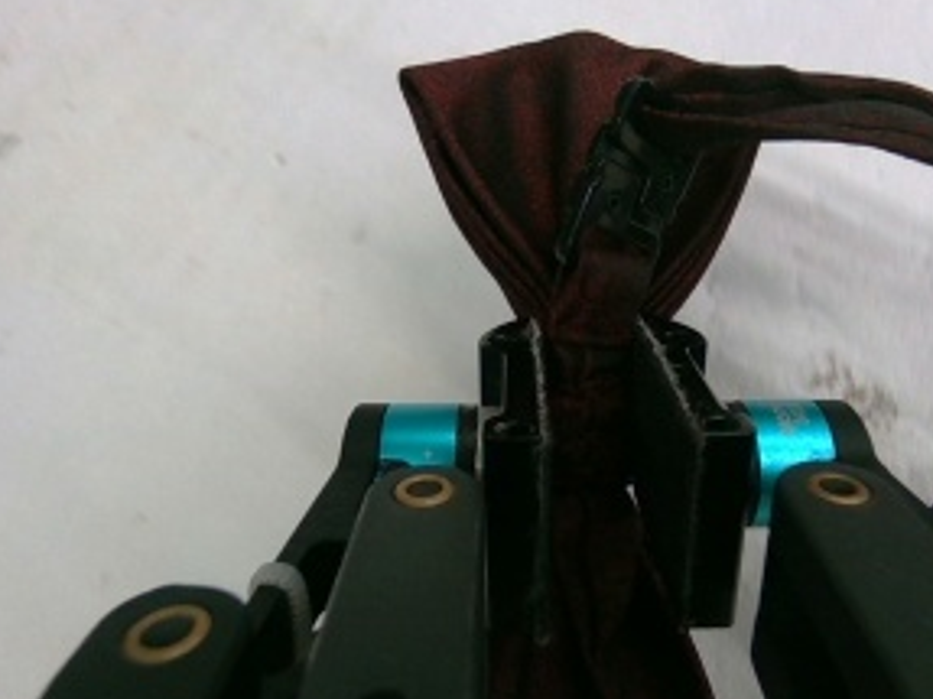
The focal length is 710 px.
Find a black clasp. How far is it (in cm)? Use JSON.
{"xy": [635, 180], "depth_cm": 9.9}
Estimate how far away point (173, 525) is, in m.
0.156
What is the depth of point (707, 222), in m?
0.112
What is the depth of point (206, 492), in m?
0.157
